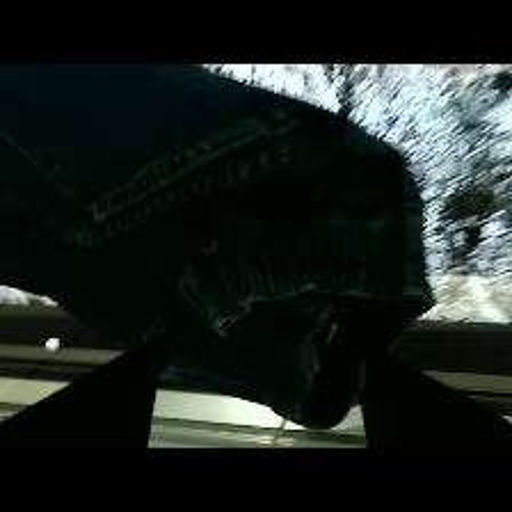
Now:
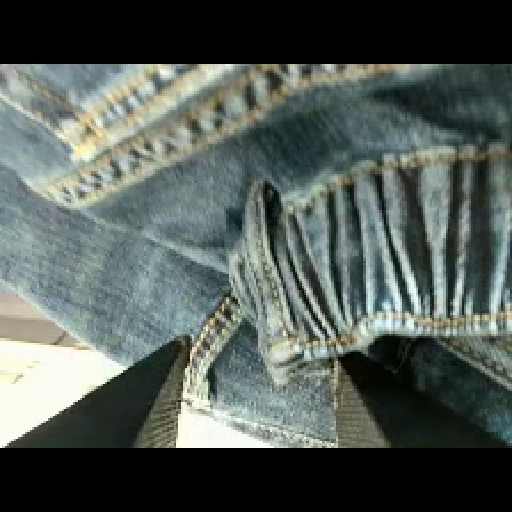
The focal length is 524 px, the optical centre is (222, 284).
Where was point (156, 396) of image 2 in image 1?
on the gripper
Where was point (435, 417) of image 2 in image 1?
on the gripper
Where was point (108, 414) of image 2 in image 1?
on the gripper
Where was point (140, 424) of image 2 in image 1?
on the gripper
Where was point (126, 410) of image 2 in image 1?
on the gripper
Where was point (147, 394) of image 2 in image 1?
on the gripper
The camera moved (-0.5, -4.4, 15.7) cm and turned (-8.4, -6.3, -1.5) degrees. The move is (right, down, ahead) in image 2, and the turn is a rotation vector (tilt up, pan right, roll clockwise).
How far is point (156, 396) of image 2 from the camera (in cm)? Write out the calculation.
In image 1: it moves with the camera, so can't triangulate
Depth by eye ≈ 12.9 cm
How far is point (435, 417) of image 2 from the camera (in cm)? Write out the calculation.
In image 1: it moves with the camera, so can't triangulate
Depth by eye ≈ 11.6 cm
